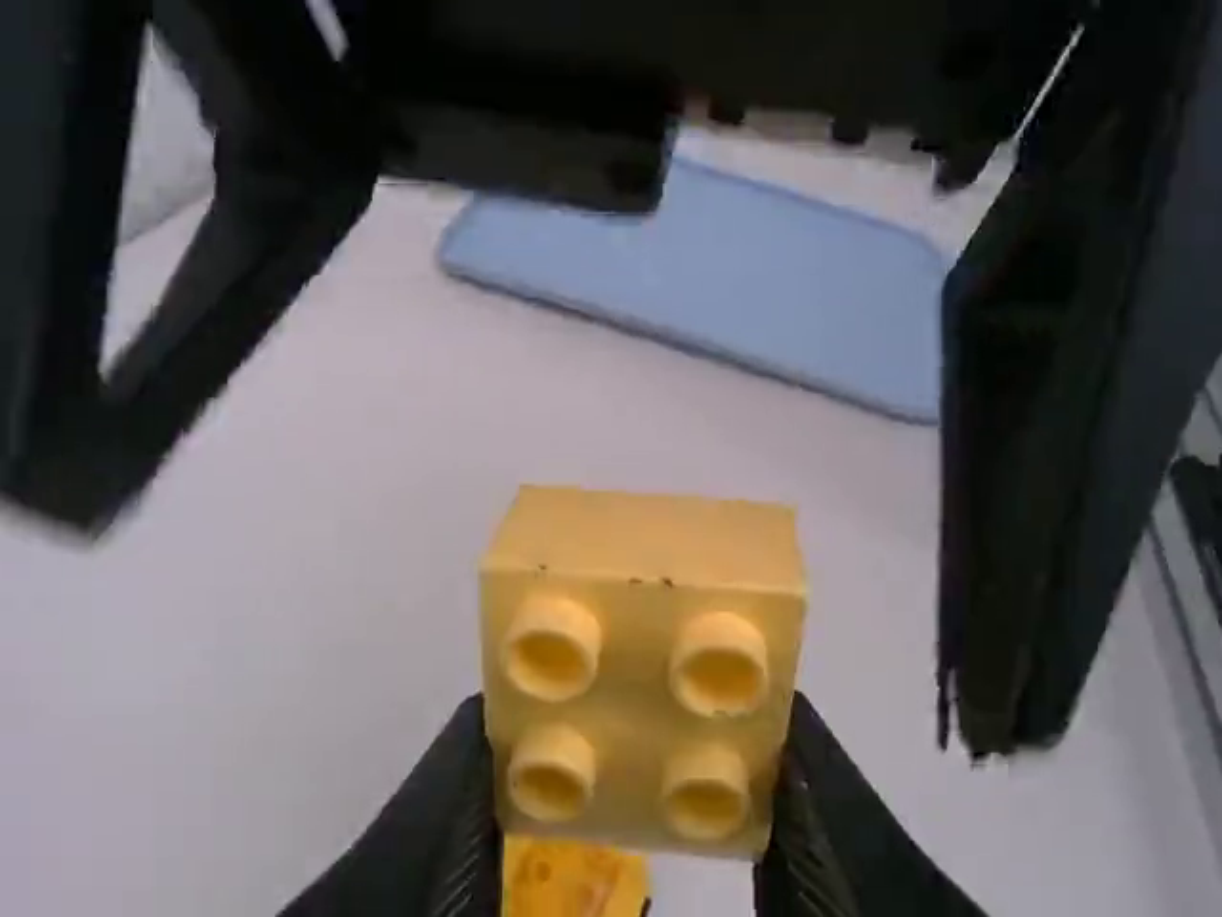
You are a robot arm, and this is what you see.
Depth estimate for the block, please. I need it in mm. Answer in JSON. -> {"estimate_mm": 77}
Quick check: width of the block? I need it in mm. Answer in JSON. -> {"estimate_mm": 33}
